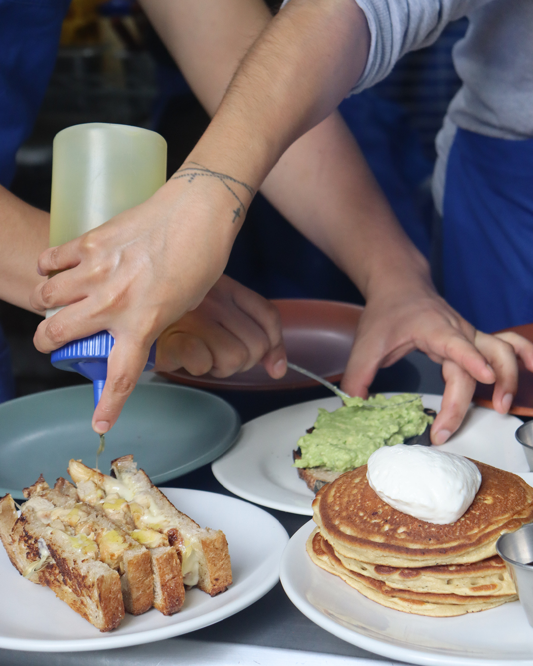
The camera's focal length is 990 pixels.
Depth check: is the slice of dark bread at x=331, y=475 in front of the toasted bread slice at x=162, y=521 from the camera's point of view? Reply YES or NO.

NO

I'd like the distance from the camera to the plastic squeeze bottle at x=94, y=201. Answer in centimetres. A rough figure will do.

Somewhere near 62 cm.

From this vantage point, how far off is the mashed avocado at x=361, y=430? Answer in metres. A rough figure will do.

0.74 m or so.

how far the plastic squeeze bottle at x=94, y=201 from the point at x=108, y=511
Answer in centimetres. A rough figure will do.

19 cm

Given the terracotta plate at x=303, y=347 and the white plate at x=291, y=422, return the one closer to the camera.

Going with the white plate.

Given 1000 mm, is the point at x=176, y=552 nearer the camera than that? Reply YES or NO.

YES

